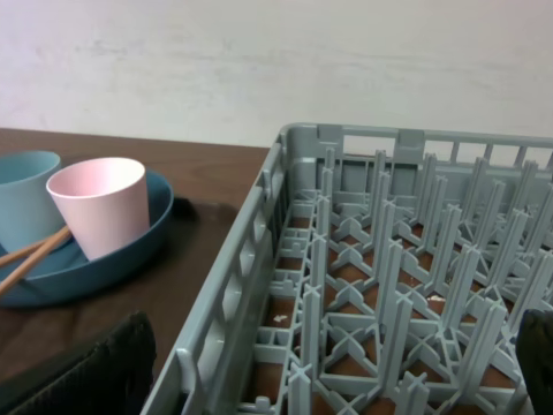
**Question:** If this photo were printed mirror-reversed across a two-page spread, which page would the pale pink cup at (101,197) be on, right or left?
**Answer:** Right

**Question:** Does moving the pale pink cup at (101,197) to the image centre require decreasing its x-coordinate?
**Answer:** No

